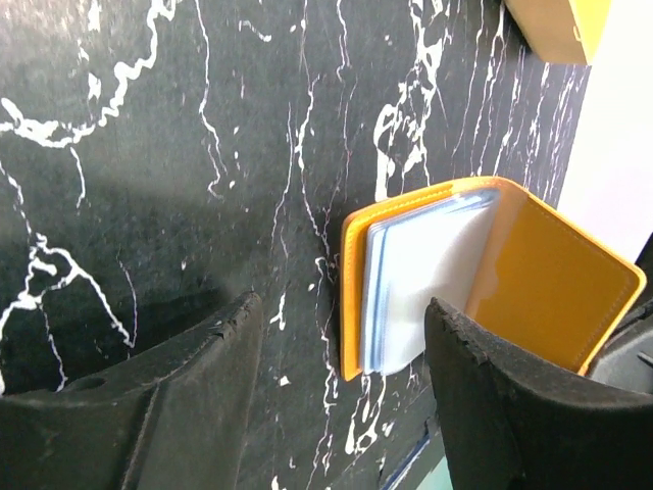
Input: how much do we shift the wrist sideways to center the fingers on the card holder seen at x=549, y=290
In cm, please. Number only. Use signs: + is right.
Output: 8.8
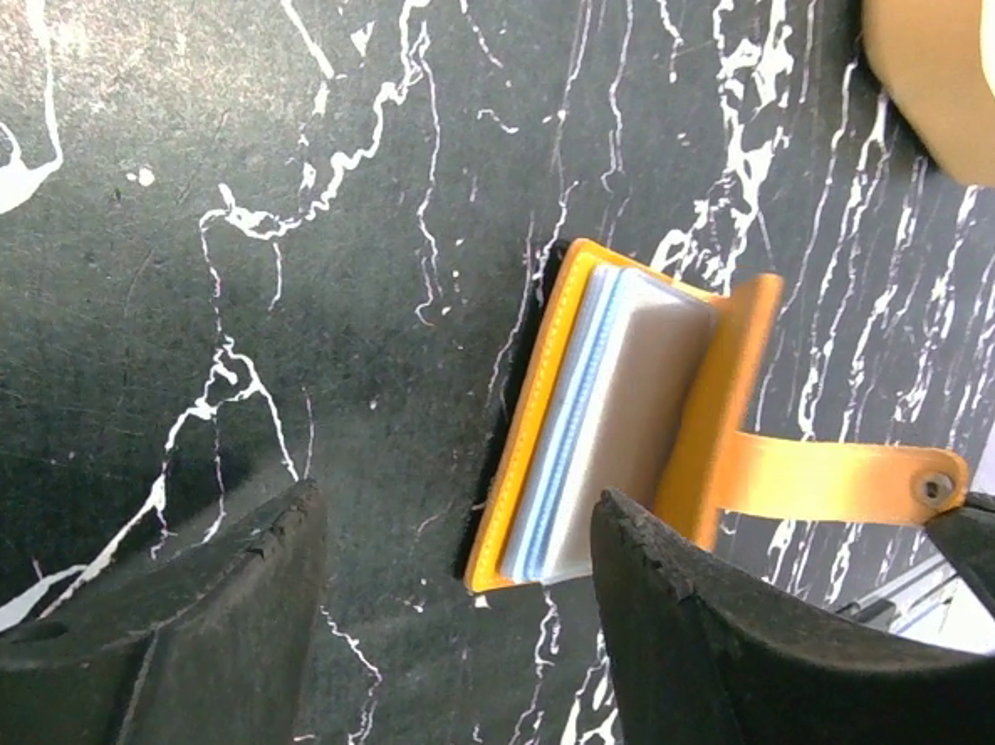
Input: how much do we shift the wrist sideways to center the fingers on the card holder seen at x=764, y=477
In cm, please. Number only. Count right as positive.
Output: 8.1
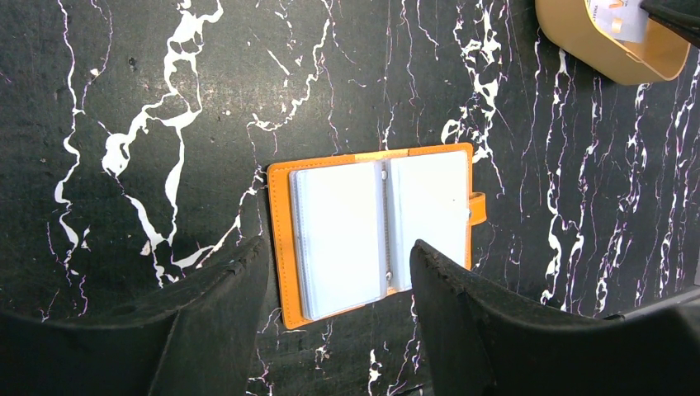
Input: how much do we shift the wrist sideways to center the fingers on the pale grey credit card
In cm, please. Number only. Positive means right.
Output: 23.3
